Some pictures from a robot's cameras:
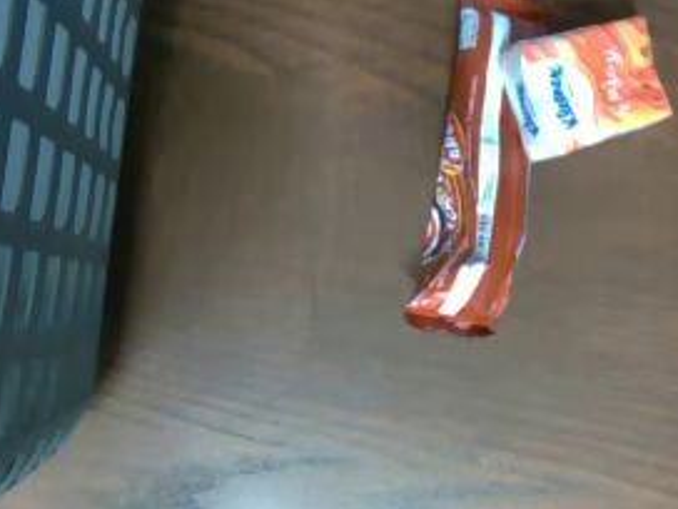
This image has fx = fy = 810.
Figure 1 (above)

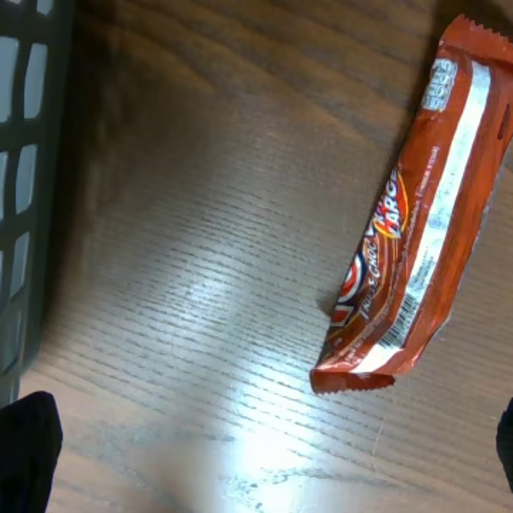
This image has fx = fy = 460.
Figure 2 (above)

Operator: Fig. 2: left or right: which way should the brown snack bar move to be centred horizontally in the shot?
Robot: left
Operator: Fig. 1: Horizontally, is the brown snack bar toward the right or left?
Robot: right
